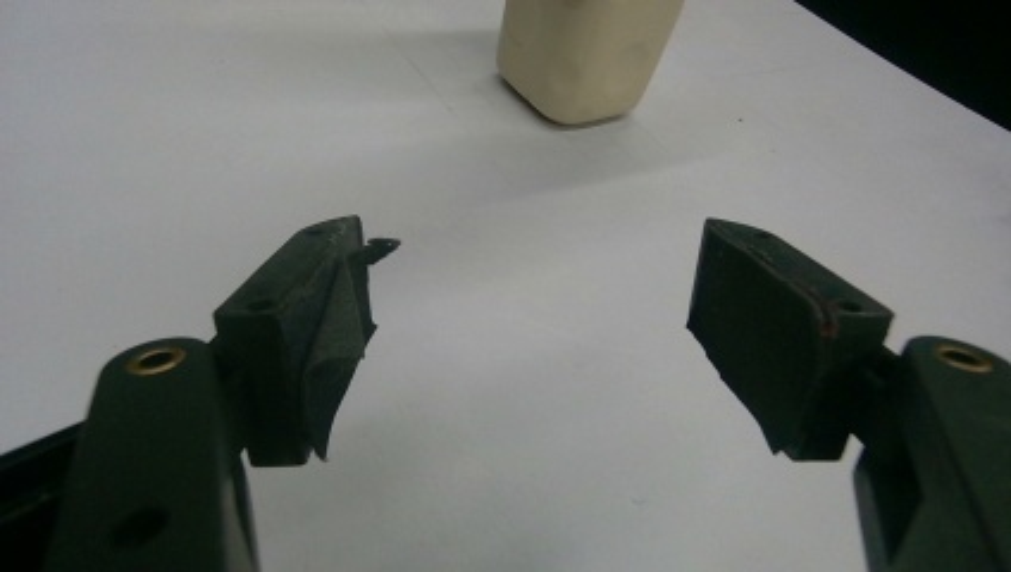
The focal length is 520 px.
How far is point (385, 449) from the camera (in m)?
0.17
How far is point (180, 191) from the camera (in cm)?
22.1
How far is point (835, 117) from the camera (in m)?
0.43
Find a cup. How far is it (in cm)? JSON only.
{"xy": [585, 56], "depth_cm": 28.0}
